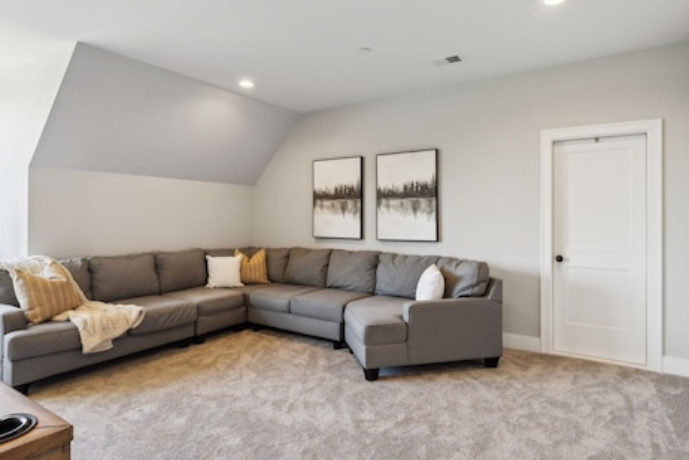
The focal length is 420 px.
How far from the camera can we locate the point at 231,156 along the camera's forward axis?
17.3 feet

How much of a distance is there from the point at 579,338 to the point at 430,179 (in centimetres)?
199

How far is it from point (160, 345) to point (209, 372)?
0.83 m

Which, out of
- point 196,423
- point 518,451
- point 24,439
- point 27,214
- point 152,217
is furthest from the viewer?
point 152,217

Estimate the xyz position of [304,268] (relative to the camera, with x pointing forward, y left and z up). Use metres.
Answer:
(4.95, 0.45, -0.44)

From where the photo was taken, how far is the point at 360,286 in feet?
14.8

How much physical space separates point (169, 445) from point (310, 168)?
11.9ft

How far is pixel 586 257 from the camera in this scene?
3.57 m

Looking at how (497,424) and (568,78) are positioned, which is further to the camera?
(568,78)

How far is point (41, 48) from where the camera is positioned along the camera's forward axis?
3.48 meters

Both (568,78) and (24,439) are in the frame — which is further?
(568,78)

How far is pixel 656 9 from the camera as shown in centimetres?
262

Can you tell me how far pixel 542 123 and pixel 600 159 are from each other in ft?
1.89

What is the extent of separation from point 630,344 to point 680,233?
0.98 m

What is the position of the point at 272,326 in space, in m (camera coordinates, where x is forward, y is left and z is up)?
(4.46, 0.74, -1.00)

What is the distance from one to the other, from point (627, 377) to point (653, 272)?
844 millimetres

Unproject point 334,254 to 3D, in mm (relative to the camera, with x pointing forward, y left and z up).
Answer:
(4848, 100, -279)

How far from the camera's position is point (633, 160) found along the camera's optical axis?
3.35m

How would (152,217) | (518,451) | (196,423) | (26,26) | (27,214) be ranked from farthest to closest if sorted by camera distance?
1. (152,217)
2. (27,214)
3. (26,26)
4. (196,423)
5. (518,451)

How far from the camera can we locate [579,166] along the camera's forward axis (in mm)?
3576

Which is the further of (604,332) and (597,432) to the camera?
(604,332)

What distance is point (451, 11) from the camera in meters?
2.70

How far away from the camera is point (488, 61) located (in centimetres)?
357
